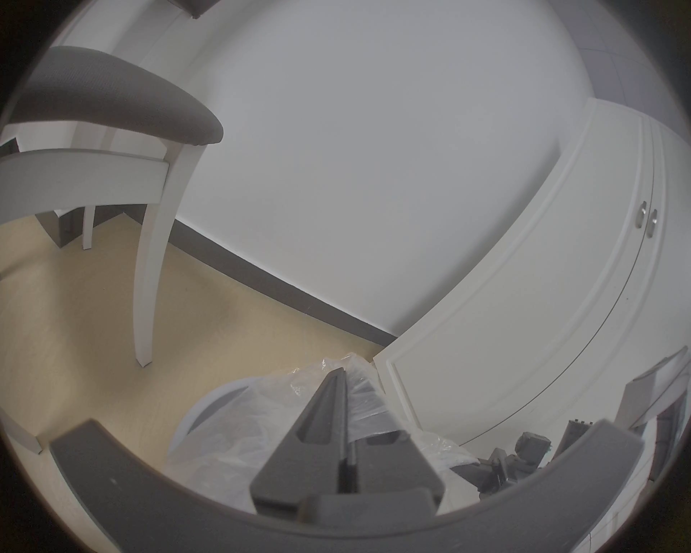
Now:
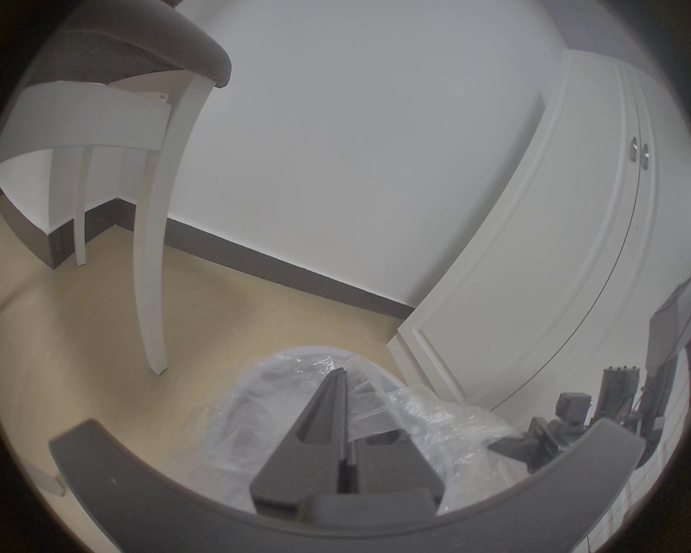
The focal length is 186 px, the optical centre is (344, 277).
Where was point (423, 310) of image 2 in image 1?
[399, 344]
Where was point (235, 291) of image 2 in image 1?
[225, 298]
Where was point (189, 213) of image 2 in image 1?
[194, 217]
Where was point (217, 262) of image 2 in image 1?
[213, 266]
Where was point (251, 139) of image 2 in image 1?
[260, 159]
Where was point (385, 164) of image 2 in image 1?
[385, 200]
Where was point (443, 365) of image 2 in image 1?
[409, 400]
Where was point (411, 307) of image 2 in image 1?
[394, 336]
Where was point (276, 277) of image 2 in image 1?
[266, 290]
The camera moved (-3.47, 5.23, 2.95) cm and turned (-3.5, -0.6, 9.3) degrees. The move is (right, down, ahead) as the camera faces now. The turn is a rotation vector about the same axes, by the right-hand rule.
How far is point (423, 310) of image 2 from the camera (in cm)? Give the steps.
In image 1: (399, 344)
Lens distortion: small
With the camera's turn undone = (399, 344) rotated by (3.5, 0.6, -9.3) degrees = (409, 322)
Disparity in x = 409 - 423 = -14 px
Pixels from centre = 409 - 344 = 65 px
Depth = (focal length * move right - pixels from centre * move ahead) / disparity = (186 * (-3.47) - 65 * 2.95) / (-14) = (-645.42 - 191.75) / (-14) = -837.17 / (-14) = 59.8 cm
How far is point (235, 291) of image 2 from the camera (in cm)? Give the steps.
In image 1: (225, 298)
Lens distortion: too large to triangulate
Estimated depth ≈ 50.5 cm
